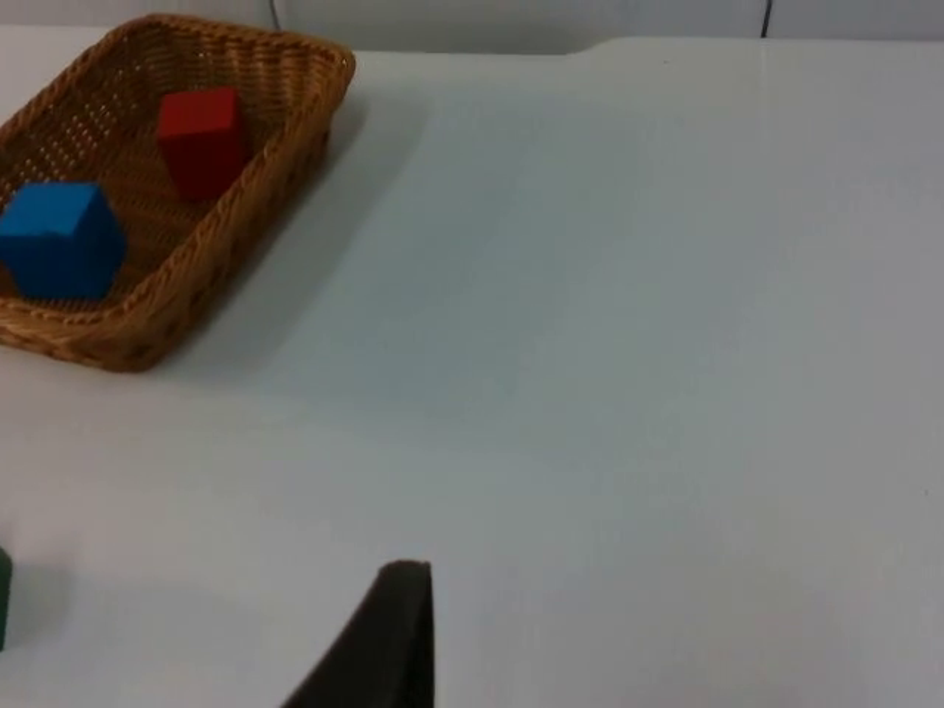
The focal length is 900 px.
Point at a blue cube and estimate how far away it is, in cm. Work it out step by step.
Position in the image: (64, 247)
Endpoints: (63, 183), (63, 298)
Size in pixels = 298 - 183 = 115 px
Actual size ≈ 6.8 cm
Depth = focal length × actual size / size in pixels = 900 × 6.8 / 115 = 53.2 cm
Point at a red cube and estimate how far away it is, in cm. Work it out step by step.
Position in the image: (201, 129)
Endpoints: (197, 92), (209, 199)
Size in pixels = √((209 - 197)² + (199 - 92)²) = 108 px
Actual size ≈ 6.9 cm
Depth = focal length × actual size / size in pixels = 900 × 6.9 / 108 = 57.5 cm
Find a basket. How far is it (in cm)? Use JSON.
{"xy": [86, 129], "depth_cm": 63.0}
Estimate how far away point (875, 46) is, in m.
0.69
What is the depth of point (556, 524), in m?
0.44
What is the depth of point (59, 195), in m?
0.54
